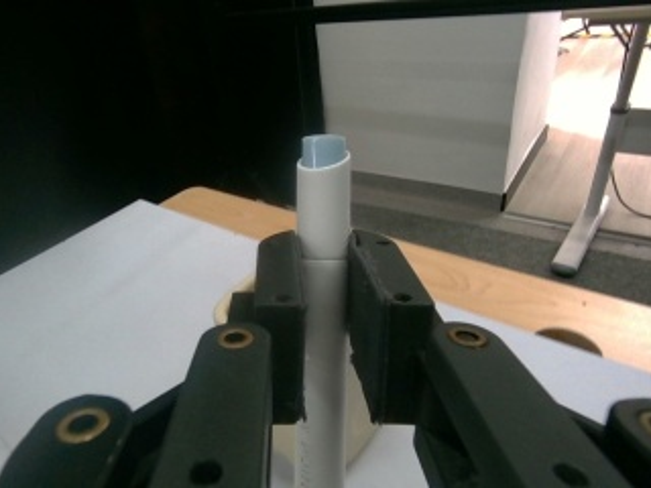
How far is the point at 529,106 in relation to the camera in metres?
1.737

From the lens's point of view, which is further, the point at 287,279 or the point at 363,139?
the point at 363,139

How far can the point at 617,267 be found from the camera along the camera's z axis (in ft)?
4.628

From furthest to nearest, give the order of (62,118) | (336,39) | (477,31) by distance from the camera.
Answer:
(336,39)
(477,31)
(62,118)

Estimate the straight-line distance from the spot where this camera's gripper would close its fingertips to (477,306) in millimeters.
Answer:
340

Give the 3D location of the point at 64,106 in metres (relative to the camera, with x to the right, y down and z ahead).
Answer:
(-0.679, -0.358, 1.084)

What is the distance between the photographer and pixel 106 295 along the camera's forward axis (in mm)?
440

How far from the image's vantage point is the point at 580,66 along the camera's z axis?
3139 millimetres

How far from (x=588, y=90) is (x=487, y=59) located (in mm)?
1618

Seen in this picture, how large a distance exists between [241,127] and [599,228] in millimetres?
1273

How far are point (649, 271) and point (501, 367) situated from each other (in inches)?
63.34

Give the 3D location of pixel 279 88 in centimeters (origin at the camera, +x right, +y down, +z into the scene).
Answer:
(-14.9, -50.0, 141.1)

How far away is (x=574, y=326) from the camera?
1.277 ft

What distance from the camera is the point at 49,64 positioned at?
3.374ft

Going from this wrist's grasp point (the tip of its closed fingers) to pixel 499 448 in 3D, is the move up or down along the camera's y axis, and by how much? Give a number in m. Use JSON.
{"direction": "down", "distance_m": 0.016}

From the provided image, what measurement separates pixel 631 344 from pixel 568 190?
5.313 ft

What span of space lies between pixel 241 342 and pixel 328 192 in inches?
1.49

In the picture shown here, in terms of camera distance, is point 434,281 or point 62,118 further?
point 62,118

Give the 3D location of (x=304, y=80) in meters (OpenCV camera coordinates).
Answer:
(-0.071, -0.527, 1.421)

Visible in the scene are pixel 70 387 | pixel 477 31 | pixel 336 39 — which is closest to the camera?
pixel 70 387

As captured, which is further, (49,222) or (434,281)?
(49,222)

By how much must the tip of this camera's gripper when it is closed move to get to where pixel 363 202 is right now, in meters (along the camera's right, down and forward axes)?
(0.154, -0.181, 1.761)

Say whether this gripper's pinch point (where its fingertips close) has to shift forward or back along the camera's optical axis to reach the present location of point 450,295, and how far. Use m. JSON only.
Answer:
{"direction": "forward", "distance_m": 0.319}

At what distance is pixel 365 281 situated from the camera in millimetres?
86

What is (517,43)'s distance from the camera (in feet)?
4.692

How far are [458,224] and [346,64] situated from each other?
75.1 cm

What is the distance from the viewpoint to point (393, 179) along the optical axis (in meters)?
1.897
